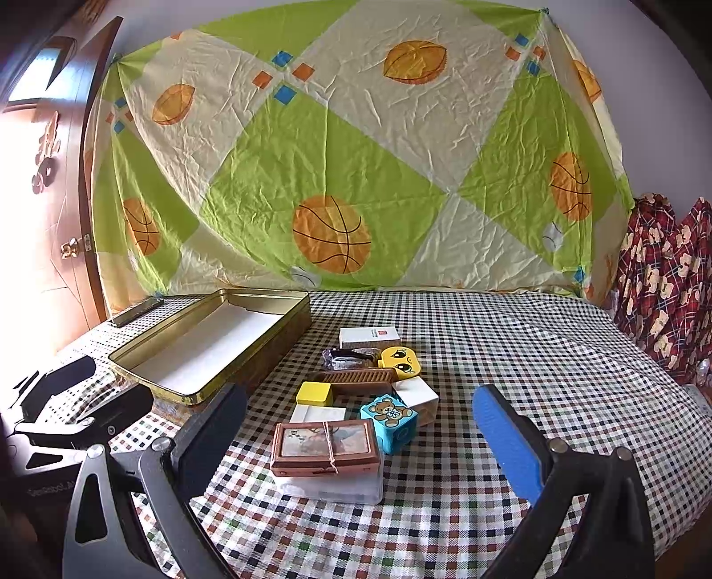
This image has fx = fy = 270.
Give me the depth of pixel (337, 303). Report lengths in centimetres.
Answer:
52.5
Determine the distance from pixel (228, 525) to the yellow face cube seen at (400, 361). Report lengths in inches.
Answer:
9.0
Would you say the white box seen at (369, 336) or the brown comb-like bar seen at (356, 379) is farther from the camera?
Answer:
white box
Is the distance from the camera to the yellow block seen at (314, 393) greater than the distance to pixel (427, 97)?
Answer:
No.
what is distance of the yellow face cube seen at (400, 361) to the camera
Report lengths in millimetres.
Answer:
286
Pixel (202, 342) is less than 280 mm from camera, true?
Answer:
No.
